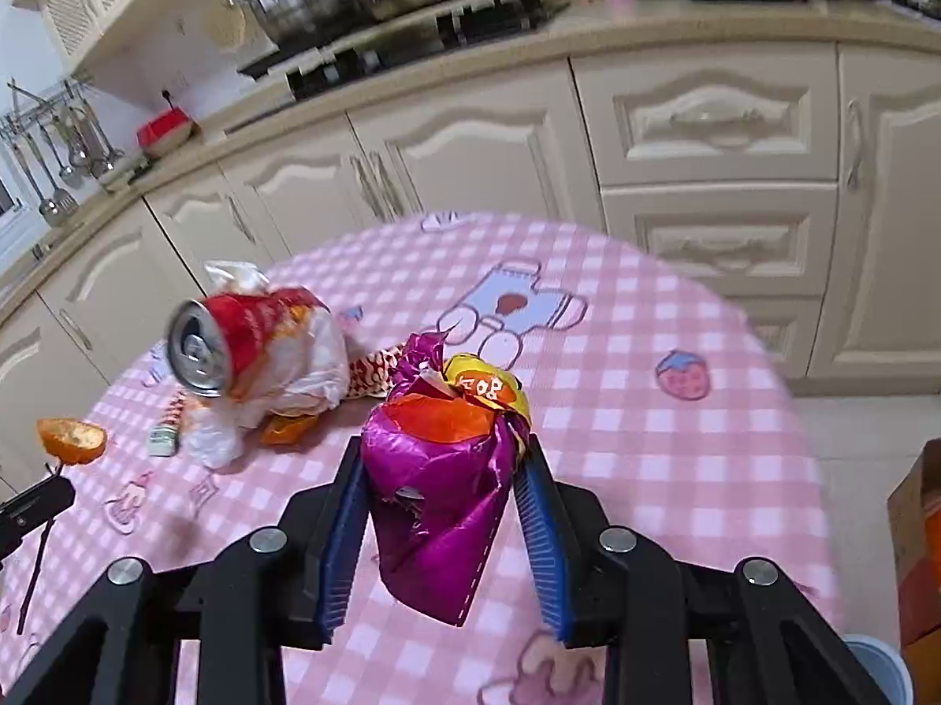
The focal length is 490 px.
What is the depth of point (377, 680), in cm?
14.8
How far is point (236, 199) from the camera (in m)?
1.056
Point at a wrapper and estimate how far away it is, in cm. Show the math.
Pixel: (442, 451)
Opposite edges: (361, 449), (506, 500)
Size in pixels = √((506 - 361)² + (500 - 449)²) = 154 px
Real size ≈ 3.5 cm
Distance = focal length · real size / size in pixels = 490 · 3.5 / 154 = 11.1 cm
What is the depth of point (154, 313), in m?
1.256
